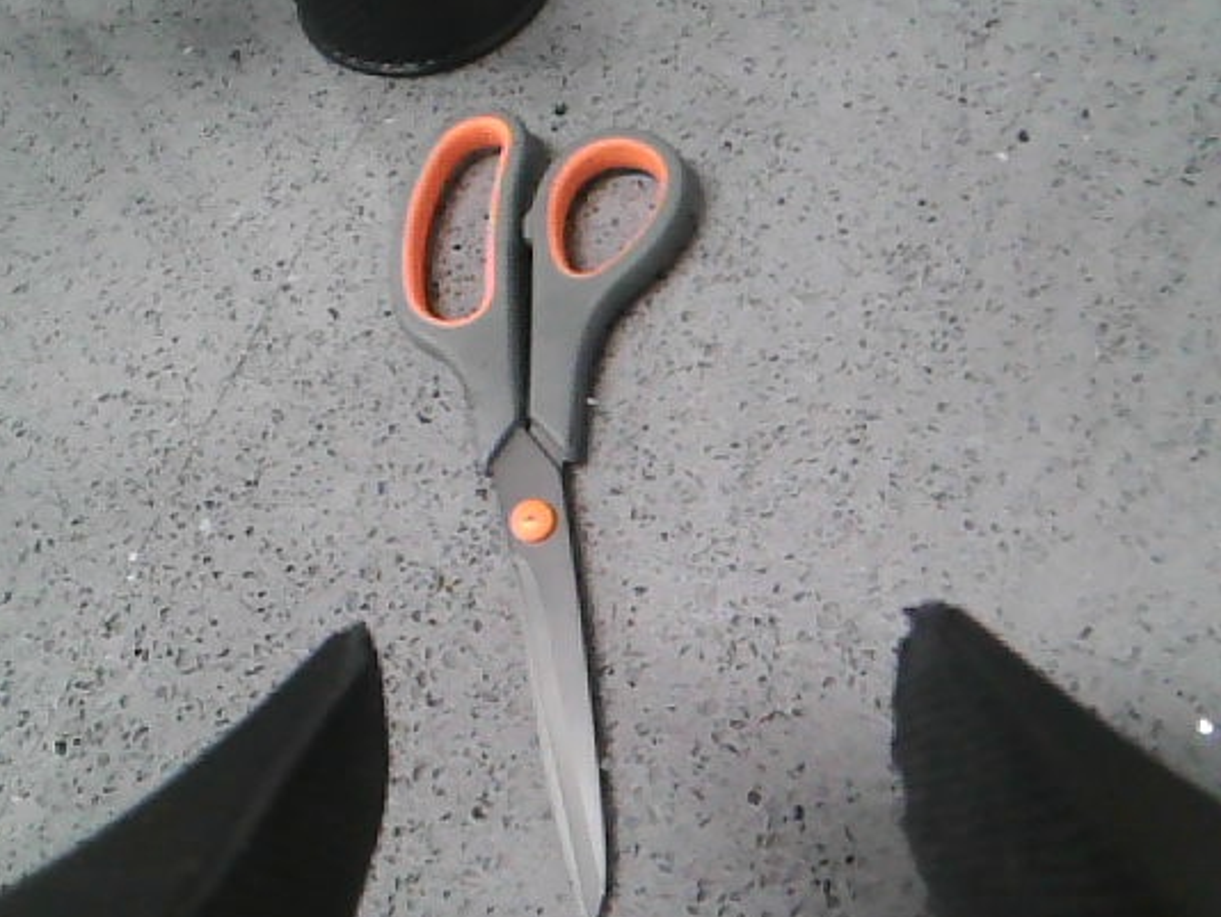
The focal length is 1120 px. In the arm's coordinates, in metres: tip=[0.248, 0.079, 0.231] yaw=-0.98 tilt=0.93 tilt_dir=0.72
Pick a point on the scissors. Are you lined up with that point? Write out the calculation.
Scissors: at (524, 351)
Spot straight below the gripper: (759, 882)
Offset right in the image ≈ -0.045 m
Offset up in the image ≈ 0.119 m
Image right, in the arm's axes = (cos(yaw), sin(yaw)) = (cos(-0.98), sin(-0.98)) = (0.557, -0.830)
Image up, in the arm's axes = (-sin(yaw), cos(yaw)) = (0.830, 0.557)
Move = offset right × image right + offset up × image up = -0.045 × (0.557, -0.830) + 0.119 × (0.830, 0.557) = (0.074, 0.104) m
Target = tip + move = (0.248, 0.079) + (0.074, 0.104) = (0.322, 0.183) m
Distance to move = √(0.074² + 0.104²) = 0.128 m
Lined up (within 0.02 m)? 0.128 ≥ 0.02, so no
